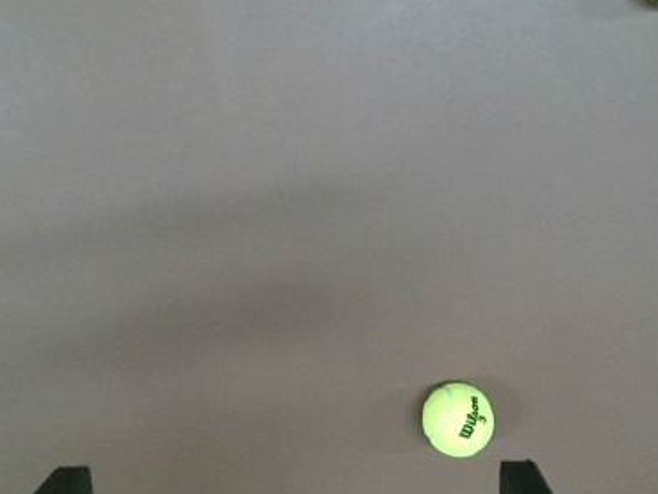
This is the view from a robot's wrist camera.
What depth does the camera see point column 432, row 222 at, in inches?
26.0 inches
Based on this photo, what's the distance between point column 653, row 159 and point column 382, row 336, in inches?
12.1 inches
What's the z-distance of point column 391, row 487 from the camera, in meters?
0.734 meters
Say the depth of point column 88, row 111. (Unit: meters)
0.650 meters
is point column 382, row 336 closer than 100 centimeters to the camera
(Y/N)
Y
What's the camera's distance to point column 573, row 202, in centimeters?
64.8 centimeters
